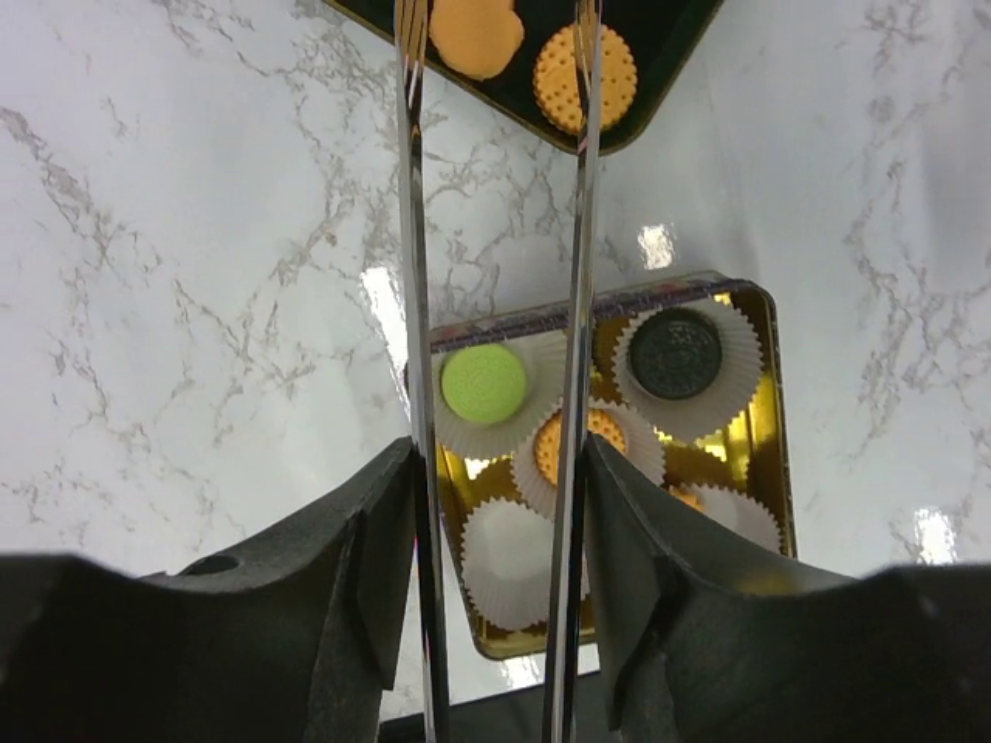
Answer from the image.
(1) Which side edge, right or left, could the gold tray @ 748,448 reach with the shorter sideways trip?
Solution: right
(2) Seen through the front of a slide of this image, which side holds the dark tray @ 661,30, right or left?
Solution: right
